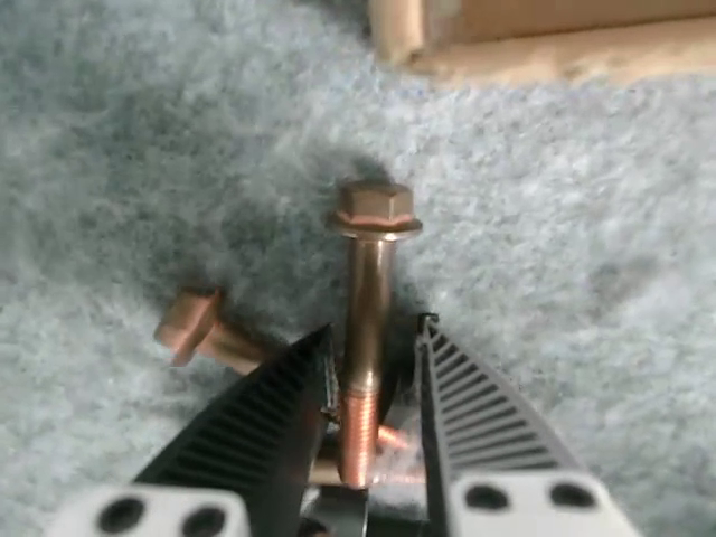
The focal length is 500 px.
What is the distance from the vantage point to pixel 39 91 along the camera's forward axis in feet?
0.365

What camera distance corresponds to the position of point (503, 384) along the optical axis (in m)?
0.101

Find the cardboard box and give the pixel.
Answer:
(537, 33)

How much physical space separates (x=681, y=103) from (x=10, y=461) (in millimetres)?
208

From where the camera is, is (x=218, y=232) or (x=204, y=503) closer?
(x=204, y=503)

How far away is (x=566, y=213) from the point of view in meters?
0.115

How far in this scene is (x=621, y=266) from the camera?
0.120 metres

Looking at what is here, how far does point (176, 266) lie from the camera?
4.99 inches

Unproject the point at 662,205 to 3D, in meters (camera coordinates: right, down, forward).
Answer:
(0.068, -0.014, 0.113)

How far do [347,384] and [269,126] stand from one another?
2.41 inches

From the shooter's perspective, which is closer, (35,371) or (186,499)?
(186,499)

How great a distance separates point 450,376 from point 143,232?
8.0cm

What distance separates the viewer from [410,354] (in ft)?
0.435

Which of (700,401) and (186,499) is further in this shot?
(700,401)

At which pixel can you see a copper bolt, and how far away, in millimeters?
[374, 263], 112 millimeters

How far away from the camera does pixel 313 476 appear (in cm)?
13.5

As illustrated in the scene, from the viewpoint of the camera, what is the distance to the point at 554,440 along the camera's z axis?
85 mm

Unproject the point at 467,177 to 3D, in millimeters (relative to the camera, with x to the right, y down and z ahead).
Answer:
(24, -20, 113)

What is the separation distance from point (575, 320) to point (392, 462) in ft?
0.192
